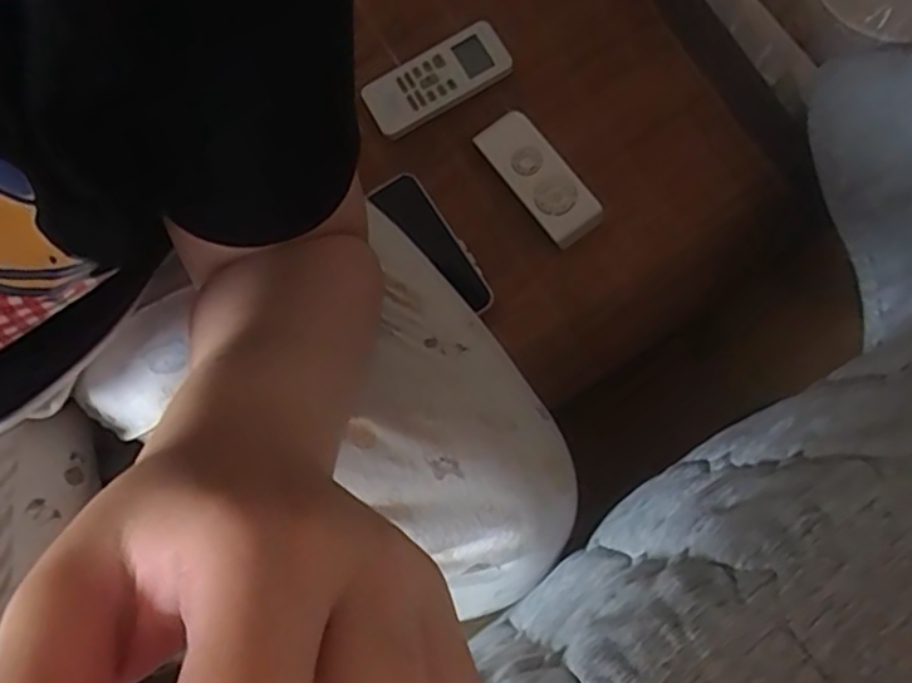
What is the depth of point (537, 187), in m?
0.62
